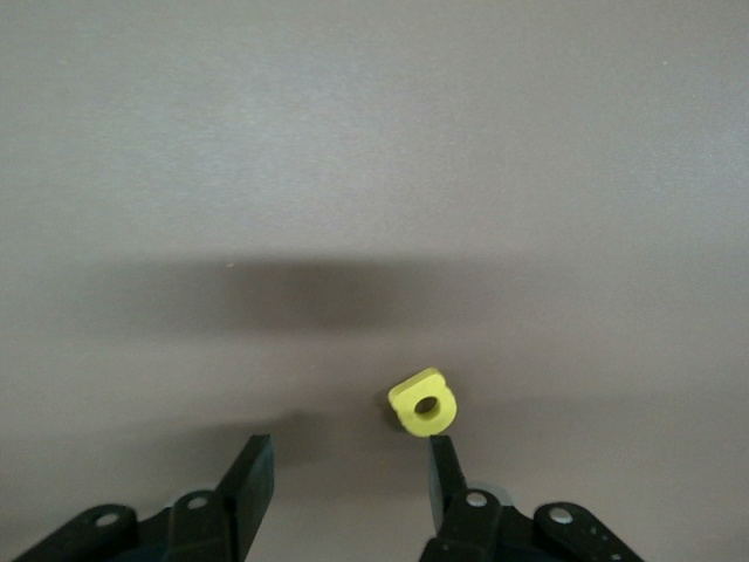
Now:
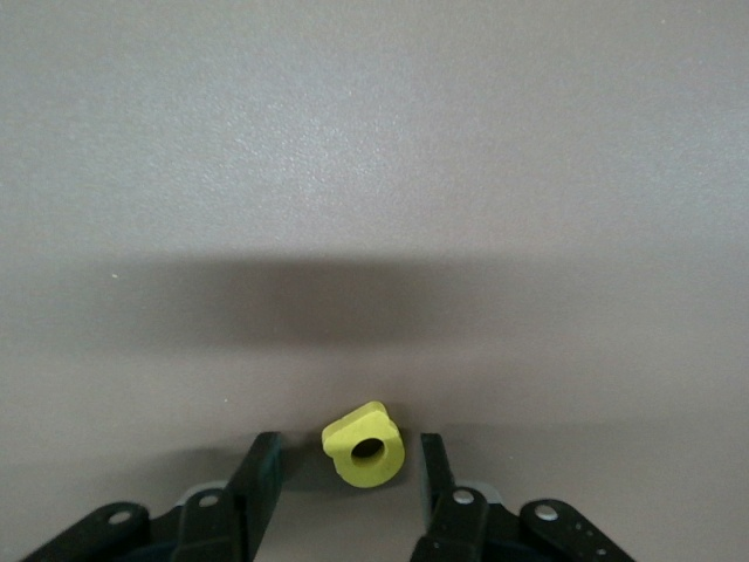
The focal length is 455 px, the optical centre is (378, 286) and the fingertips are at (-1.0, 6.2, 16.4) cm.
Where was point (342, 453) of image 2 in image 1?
[406, 408]
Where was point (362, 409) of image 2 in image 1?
[422, 373]
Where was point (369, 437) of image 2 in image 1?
[428, 395]
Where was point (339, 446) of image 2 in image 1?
[405, 403]
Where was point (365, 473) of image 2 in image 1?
[425, 425]
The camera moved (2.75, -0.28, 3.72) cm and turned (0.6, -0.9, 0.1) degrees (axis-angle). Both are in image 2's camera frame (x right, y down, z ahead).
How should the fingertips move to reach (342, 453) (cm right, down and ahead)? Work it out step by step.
Same point in image 1: (406, 408)
Lens distortion: small
Without the rotation = (406, 408) rotated by (-0.6, 0.9, -0.1) degrees = (413, 413)
Parallax in x = 413 - 342 = 71 px
Pixels from centre = 413 - 378 = 35 px
Depth = (focal length · move right - pixels from centre · move ahead) / parallax = (455 · 2.75 - 35 · 3.72) / 71 = (1251.25 - 130.2) / 71 = 1121.05 / 71 = 15.8 cm
Right of the camera = (x - centre x) · depth / focal length = (342 - 378) · 15.8 / 455 = -1.3 cm
Down from the camera = (y - centre y) · depth / focal length = (453 - 286) · 15.8 / 455 = 5.8 cm
From the fingertips = (right, down, depth) - fingertips = (-1.3, 5.8, 15.8) - (-1.0, 6.2, 16.4) = (-0.3, -0.4, -0.6) cm
Between the fingers? yes
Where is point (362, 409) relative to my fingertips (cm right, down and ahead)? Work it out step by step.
Same point in image 1: (422, 373)
Lens distortion: small
Without the rotation = (422, 373) rotated by (-0.6, 0.9, -0.1) degrees = (429, 378)
Parallax in x = 429 - 362 = 67 px
Pixels from centre = 429 - 378 = 51 px
Depth = (focal length · move right - pixels from centre · move ahead) / parallax = (455 · 2.75 - 51 · 3.72) / 67 = (1251.25 - 189.72) / 67 = 1061.53 / 67 = 15.8 cm
Right of the camera = (x - centre x) · depth / focal length = (362 - 378) · 15.8 / 455 = -0.6 cm
Down from the camera = (y - centre y) · depth / focal length = (409 - 286) · 15.8 / 455 = 4.3 cm
From the fingertips = (right, down, depth) - fingertips = (-0.6, 4.3, 15.8) - (-1.0, 6.2, 16.4) = (0.4, -1.9, -0.6) cm
Between the fingers? no
